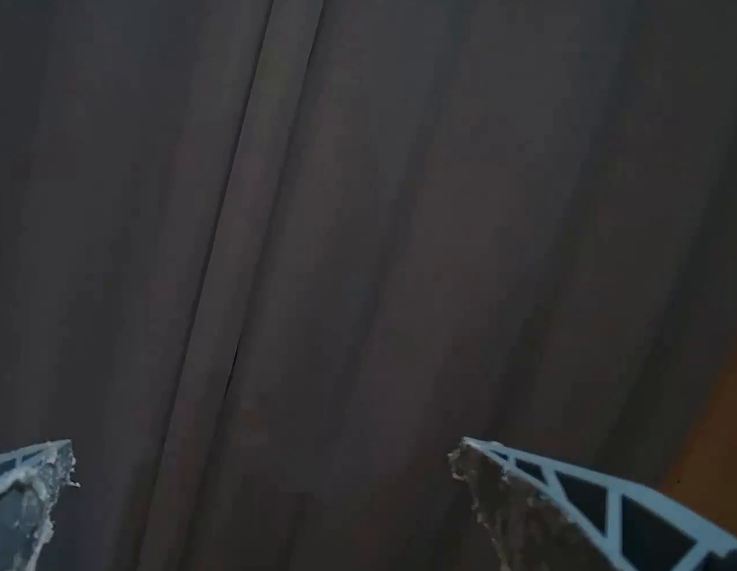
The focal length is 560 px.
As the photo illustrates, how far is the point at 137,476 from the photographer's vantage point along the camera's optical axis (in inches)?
34.22

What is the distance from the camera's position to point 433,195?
0.833 m

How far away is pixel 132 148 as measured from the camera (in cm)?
73.9

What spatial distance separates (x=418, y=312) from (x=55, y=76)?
63.0 centimetres

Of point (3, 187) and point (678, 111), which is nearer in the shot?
point (3, 187)

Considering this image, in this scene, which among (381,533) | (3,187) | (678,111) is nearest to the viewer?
(3,187)

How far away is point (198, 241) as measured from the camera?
2.571 feet

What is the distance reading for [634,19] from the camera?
0.814m

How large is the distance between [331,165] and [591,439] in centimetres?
63.7

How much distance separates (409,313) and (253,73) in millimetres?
418

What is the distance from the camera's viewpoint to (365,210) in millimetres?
822

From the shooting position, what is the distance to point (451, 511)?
974 millimetres

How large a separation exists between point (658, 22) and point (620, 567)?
947mm

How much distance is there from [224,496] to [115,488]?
18.7cm

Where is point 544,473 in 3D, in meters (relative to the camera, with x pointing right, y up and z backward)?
(0.031, -0.033, -0.098)

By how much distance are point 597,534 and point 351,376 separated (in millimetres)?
812

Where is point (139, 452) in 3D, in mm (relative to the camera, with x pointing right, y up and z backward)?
(-368, -276, -857)

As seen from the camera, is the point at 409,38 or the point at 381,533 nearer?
the point at 409,38

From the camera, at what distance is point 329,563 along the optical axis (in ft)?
3.178

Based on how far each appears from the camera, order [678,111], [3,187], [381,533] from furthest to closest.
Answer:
[381,533]
[678,111]
[3,187]

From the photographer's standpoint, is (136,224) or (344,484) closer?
(136,224)

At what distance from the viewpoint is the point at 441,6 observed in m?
0.770

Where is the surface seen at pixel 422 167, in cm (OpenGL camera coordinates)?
(8.2, 17.0, -82.0)
